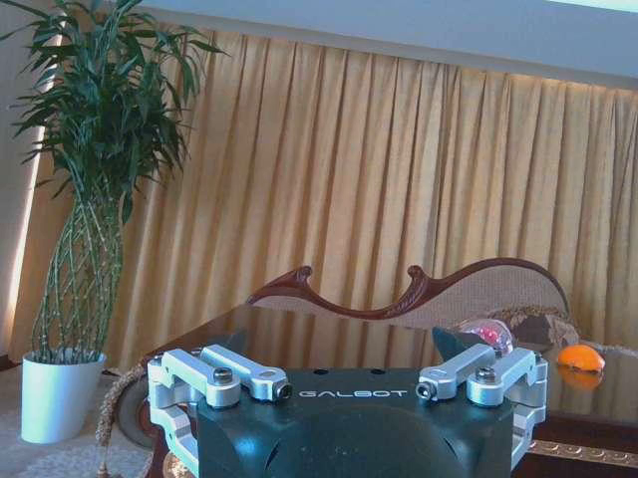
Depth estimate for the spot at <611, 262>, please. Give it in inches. The camera is 101.9 in from the spot at <611, 262>.
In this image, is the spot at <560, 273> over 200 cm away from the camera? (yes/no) yes
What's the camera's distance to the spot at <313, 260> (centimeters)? It's roughly 250.4 cm from the lens.
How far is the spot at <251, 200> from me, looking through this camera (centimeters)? It's 253.8 cm away.
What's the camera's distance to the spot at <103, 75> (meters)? Depth: 1.734 m.
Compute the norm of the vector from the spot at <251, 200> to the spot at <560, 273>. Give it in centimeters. It comes to 208.0 cm.
